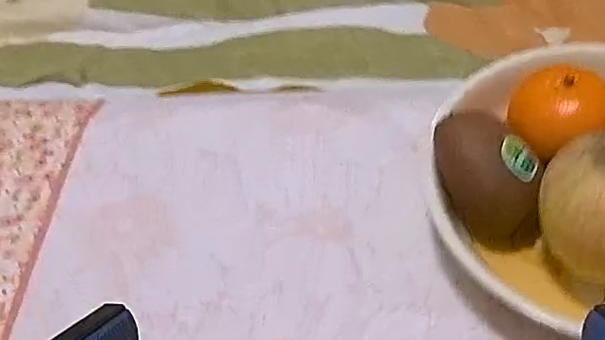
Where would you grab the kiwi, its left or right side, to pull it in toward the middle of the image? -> left
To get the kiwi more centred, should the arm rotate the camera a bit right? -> yes
